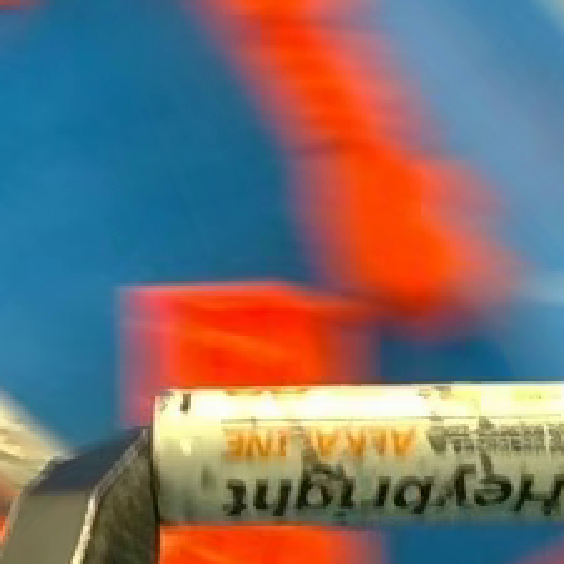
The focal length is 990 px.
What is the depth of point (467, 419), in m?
0.09
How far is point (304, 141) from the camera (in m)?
0.19
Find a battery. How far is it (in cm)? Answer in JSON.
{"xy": [399, 454], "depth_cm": 9.4}
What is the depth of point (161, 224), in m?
0.19
